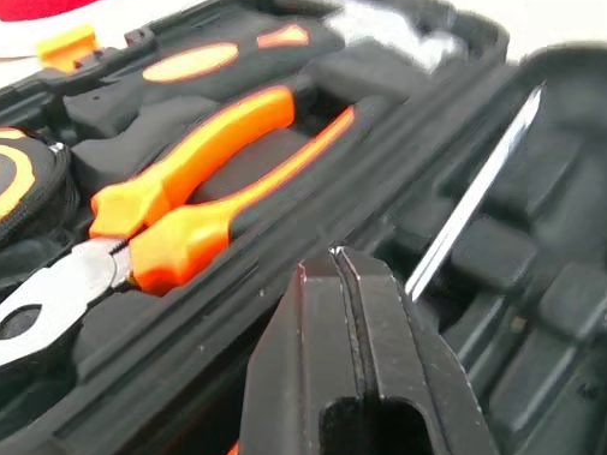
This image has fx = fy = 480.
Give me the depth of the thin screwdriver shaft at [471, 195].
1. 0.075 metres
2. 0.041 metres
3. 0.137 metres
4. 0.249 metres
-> 3
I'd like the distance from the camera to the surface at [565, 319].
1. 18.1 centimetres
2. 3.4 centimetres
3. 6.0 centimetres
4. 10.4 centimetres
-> 4
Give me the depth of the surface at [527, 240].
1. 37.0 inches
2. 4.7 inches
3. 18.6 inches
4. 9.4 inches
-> 2
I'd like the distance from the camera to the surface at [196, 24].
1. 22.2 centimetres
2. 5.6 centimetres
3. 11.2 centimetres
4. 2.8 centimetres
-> 1
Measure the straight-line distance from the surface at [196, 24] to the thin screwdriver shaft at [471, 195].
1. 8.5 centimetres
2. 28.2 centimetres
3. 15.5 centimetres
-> 3
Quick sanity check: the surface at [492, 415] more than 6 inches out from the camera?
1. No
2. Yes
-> 1
